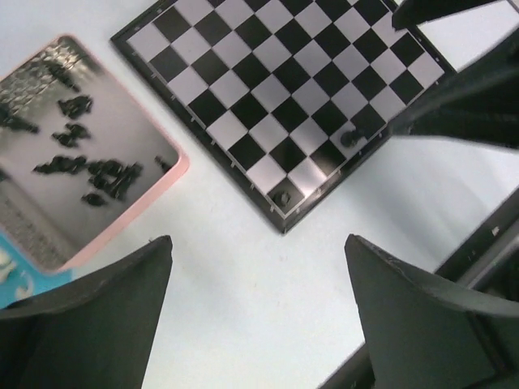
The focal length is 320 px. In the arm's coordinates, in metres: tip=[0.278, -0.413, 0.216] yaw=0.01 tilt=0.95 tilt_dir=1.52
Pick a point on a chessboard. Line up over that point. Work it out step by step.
Chessboard: pixel (289, 88)
Spot straight below the gripper: (244, 225)
Gap right in the image ≈ 0.049 m
Gap up in the image ≈ 0.151 m
Image right, in the arm's axes = (cos(yaw), sin(yaw)) = (cos(0.01), sin(0.01)) = (1.000, 0.010)
Image up, in the arm's axes = (-sin(yaw), cos(yaw)) = (-0.010, 1.000)
Move = gap right × image right + gap up × image up = 0.049 × (1.000, 0.010) + 0.151 × (-0.010, 1.000) = (0.047, 0.151) m
New position = tip + move = (0.278, -0.413) + (0.047, 0.151) = (0.325, -0.262) m
Distance to move = √(0.047² + 0.151²) = 0.158 m
Lined up already (within 0.02 m)? 0.158 ≥ 0.02, so no
